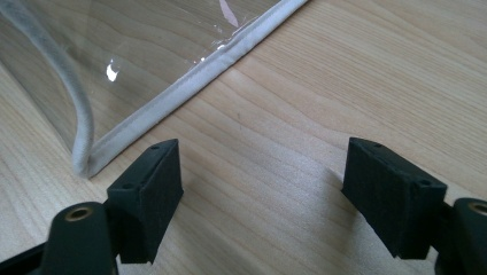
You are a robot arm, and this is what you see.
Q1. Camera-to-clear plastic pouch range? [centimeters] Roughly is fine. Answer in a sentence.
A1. That's 14 centimeters.

